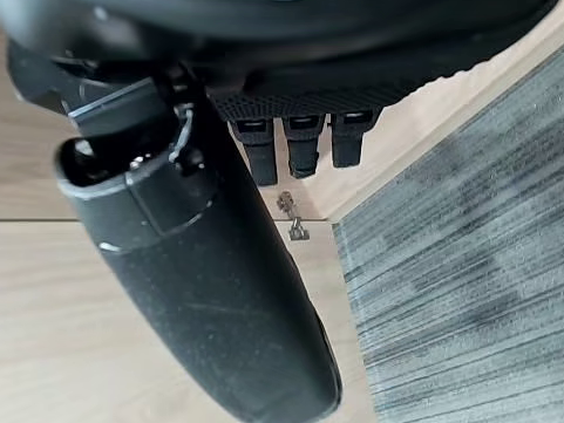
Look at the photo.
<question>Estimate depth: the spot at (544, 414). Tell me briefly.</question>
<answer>Looks like 54.3 centimetres.</answer>
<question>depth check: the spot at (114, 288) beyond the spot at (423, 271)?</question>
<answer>no</answer>
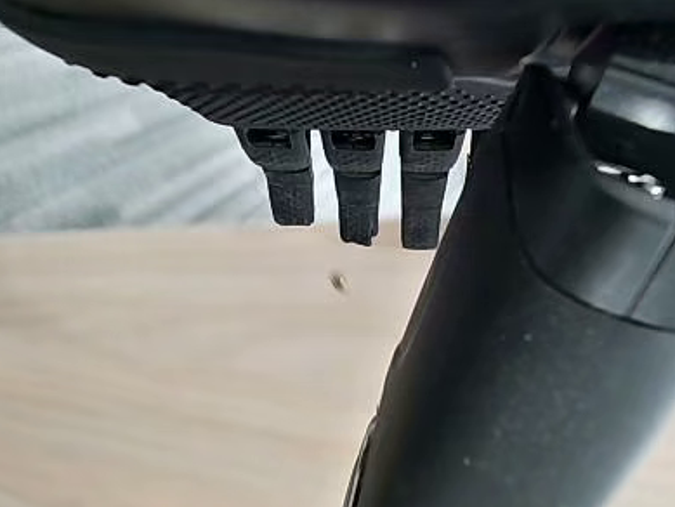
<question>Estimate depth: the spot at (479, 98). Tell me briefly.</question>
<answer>Looks like 8.1 centimetres.</answer>
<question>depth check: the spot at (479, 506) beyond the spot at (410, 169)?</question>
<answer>no</answer>
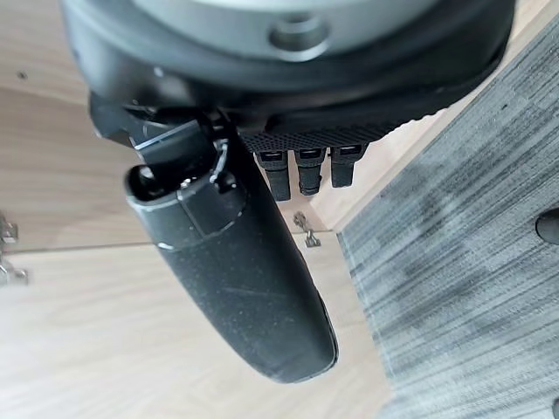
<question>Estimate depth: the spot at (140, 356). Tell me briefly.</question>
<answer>Looks like 33.5 centimetres.</answer>
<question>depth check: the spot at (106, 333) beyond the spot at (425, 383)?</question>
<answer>no</answer>
